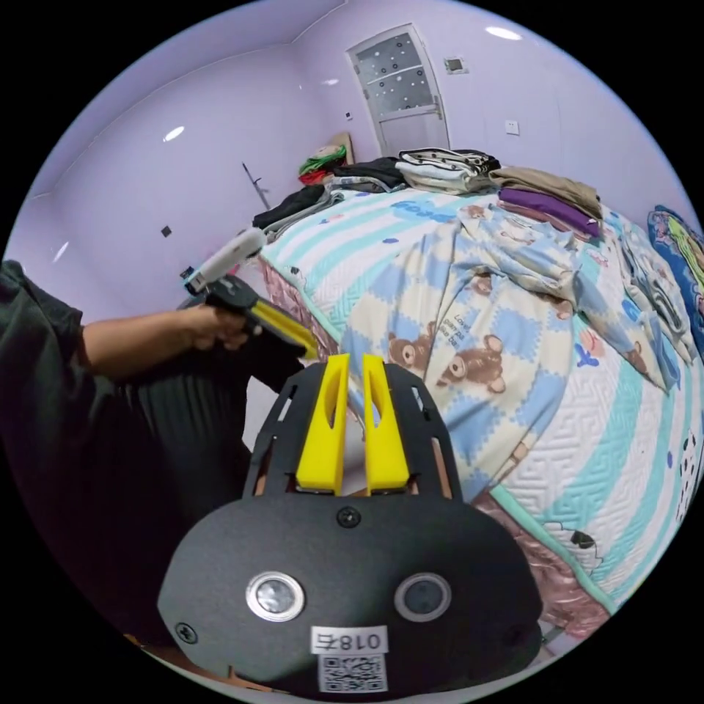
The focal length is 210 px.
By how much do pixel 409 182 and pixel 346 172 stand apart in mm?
289

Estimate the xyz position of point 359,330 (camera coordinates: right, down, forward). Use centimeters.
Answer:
(0.9, -4.3, 30.9)

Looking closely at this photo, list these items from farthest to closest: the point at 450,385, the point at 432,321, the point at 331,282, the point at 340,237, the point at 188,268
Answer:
the point at 188,268
the point at 340,237
the point at 331,282
the point at 432,321
the point at 450,385

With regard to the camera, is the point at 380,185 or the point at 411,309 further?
the point at 380,185

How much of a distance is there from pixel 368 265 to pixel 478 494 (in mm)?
387

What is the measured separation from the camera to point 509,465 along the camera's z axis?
0.528ft

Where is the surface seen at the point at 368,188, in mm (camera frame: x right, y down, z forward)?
(59, -683, 669)

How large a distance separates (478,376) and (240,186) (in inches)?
105.72

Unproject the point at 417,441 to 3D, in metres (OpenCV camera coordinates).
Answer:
(0.023, 0.030, 0.070)

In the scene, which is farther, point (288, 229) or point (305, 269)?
point (288, 229)

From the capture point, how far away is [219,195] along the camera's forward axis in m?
1.510

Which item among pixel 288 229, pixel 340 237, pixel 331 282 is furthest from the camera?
pixel 288 229

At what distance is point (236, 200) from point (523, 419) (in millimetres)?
2724

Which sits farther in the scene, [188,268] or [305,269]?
[188,268]

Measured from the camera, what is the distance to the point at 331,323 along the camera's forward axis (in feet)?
1.188

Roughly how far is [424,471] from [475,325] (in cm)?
22.0

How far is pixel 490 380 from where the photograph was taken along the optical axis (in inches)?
7.49

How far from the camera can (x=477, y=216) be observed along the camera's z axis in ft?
1.174

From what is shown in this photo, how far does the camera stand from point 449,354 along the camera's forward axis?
0.740 ft

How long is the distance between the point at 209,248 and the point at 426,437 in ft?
8.763

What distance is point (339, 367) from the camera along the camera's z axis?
107 millimetres

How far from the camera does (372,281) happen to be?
33.1cm

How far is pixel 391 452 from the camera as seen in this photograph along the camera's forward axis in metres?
0.067
